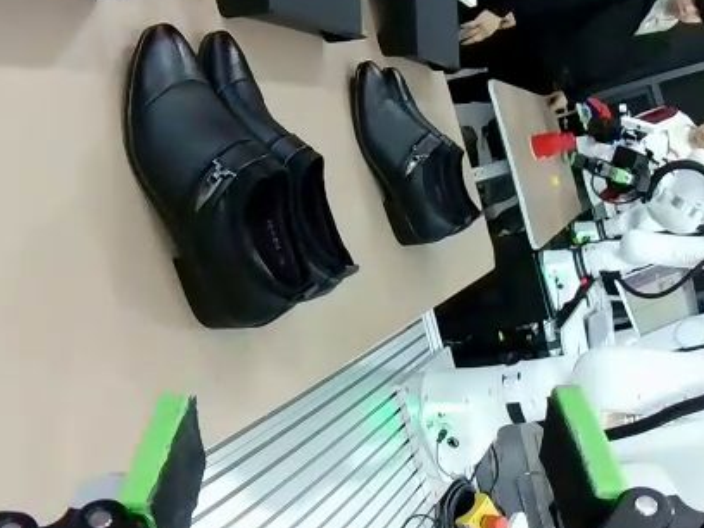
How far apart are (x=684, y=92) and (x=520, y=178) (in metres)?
3.225

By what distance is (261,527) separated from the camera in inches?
29.00

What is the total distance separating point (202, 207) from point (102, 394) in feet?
0.534

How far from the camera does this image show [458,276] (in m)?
1.098

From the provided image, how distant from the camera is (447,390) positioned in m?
1.066

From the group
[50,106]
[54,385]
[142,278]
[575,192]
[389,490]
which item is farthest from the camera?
[575,192]

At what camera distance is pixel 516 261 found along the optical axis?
6.627 ft

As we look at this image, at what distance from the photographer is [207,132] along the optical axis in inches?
19.59

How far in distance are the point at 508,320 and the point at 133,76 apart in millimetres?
1787

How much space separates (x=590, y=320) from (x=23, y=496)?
2.526 meters

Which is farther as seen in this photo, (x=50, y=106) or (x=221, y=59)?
(x=221, y=59)

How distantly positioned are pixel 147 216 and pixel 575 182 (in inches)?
104.86

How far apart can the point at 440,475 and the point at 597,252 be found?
124.1 cm

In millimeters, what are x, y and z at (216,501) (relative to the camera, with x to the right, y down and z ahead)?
(-156, 274, 678)

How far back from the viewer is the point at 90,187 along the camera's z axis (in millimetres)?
461

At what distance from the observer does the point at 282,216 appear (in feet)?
1.637

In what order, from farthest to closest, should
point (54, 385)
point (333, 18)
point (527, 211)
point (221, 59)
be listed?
point (527, 211)
point (333, 18)
point (221, 59)
point (54, 385)

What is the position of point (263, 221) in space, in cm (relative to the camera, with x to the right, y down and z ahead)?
(-7.1, -3.3, 49.3)

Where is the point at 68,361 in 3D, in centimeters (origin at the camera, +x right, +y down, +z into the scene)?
(-19.9, 7.0, 40.7)

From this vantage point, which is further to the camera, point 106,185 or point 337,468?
point 337,468

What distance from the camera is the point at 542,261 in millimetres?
2032

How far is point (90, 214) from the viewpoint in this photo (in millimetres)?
455

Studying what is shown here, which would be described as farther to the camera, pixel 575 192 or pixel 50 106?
pixel 575 192
